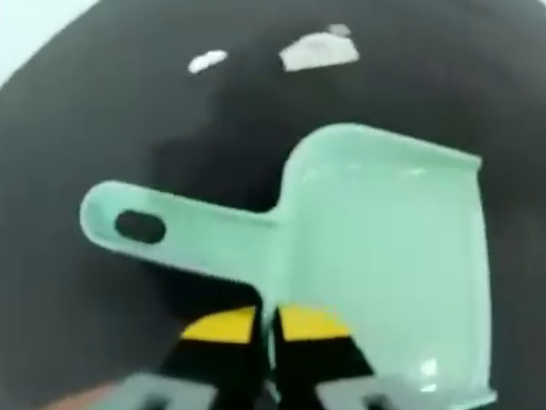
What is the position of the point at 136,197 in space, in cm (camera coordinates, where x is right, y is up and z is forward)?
(-5.6, 0.2, 11.4)

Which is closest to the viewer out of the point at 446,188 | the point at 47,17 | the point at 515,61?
the point at 446,188

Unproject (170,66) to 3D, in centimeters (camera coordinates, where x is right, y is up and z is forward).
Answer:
(-8.3, 11.0, 21.2)

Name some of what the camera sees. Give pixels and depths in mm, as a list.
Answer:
- trash [318, 50]: 205 mm
- dustpan [382, 246]: 131 mm
- black tabletop [54, 190]: 168 mm

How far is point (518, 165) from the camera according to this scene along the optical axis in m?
0.161

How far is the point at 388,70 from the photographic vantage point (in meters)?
0.201

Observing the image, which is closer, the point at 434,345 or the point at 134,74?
the point at 434,345

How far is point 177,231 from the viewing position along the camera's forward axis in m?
0.115

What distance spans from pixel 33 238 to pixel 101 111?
11.0 centimetres

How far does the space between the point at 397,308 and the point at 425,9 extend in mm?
309

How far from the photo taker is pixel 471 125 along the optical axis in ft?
0.579

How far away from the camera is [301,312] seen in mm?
104

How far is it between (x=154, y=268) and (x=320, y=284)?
8.4 cm

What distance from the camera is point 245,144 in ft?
0.579

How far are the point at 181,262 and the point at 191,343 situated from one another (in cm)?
3.7

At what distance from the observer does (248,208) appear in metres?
0.159

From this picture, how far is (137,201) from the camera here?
115mm

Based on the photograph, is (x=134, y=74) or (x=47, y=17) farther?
(x=47, y=17)
